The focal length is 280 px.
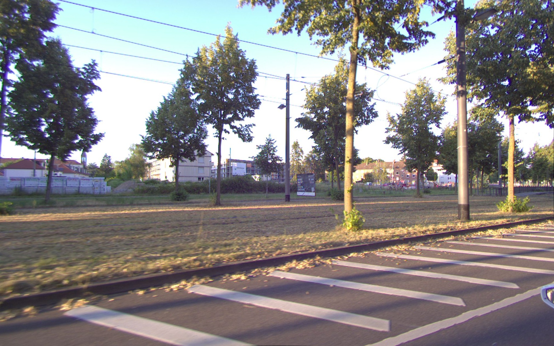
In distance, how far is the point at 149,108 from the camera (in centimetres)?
2747

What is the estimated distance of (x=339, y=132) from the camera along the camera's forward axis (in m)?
22.9

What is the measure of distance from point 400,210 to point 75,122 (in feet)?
87.1

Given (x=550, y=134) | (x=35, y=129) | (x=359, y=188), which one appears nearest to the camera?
(x=35, y=129)

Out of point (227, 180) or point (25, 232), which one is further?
point (227, 180)

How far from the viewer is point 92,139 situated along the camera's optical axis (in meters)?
24.0

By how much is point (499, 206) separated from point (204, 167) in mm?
73319

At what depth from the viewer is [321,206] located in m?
14.5

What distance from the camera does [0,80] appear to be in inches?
470

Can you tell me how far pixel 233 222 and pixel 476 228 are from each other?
7289mm

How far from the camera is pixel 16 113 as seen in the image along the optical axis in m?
21.5

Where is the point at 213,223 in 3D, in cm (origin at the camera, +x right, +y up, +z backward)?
(-198, -142, -858)

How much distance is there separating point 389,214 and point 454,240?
4.14 metres

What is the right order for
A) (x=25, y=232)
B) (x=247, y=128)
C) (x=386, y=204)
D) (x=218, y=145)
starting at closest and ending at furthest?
1. (x=25, y=232)
2. (x=386, y=204)
3. (x=218, y=145)
4. (x=247, y=128)

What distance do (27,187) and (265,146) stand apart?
1013 inches

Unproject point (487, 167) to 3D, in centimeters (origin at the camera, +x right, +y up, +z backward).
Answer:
(4341, 161, -5916)

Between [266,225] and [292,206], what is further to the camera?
[292,206]

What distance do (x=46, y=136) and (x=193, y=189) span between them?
1797 centimetres

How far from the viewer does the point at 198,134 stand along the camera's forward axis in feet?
93.7

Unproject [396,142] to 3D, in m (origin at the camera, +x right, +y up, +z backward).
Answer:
(11.35, 3.07, -27.58)

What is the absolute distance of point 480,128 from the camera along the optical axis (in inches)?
1175

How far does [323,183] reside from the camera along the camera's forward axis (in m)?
58.8
